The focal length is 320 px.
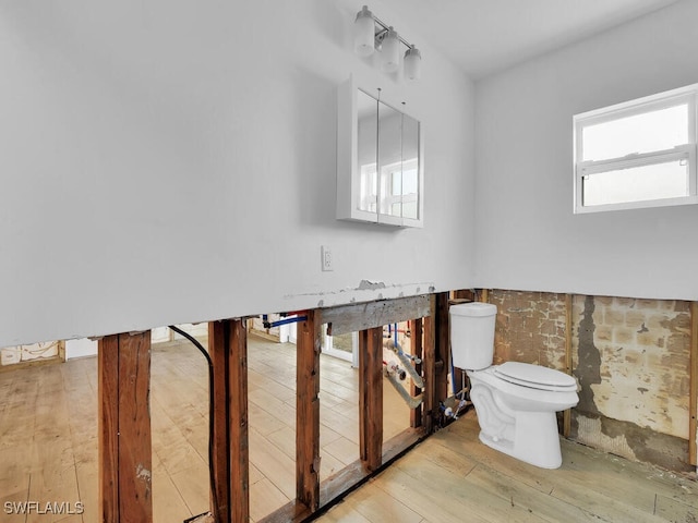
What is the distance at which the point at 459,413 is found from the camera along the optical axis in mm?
2428

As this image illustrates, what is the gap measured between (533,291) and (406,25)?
190 cm

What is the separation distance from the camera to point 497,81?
2391 mm

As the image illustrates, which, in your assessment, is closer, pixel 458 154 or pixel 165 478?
pixel 165 478

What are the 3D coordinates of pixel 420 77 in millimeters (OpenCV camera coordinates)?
(443, -1138, 1985)

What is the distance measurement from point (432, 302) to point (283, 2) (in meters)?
1.80

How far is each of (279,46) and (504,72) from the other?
73.0 inches

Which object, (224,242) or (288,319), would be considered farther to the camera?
(288,319)

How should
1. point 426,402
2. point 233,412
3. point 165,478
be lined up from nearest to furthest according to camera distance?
point 233,412
point 165,478
point 426,402

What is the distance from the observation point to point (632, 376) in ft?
6.26

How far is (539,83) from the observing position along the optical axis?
2189 mm

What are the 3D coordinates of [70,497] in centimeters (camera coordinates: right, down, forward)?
(-138, 117, 159)

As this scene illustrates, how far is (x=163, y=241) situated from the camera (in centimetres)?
100

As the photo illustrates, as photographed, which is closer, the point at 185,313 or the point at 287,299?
the point at 185,313

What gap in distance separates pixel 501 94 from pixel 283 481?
290cm

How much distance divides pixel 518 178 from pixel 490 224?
378 millimetres

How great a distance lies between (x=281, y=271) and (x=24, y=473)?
76.2 inches

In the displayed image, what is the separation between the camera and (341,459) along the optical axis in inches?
73.8

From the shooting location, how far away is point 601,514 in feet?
4.92

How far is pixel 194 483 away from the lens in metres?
1.68

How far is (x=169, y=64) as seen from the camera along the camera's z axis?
3.29 feet

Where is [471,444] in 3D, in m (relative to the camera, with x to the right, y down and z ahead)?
(0.79, 1.18, 2.06)

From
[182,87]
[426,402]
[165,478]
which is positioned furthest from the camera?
[426,402]
